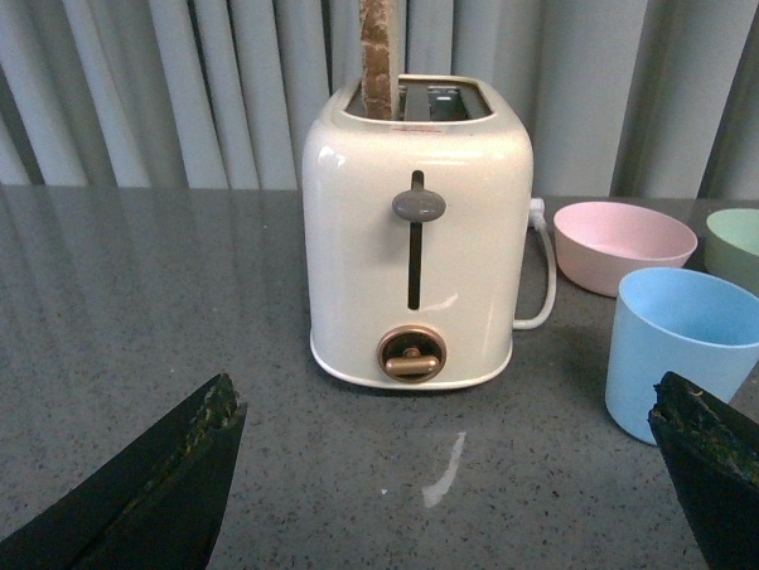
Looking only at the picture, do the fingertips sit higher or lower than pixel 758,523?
Higher.
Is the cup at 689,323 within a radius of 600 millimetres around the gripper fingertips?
Yep.
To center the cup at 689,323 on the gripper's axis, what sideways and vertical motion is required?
Right by 172 millimetres; down by 108 millimetres.
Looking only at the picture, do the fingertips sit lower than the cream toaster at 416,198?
Yep.
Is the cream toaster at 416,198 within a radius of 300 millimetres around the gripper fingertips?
Yep.
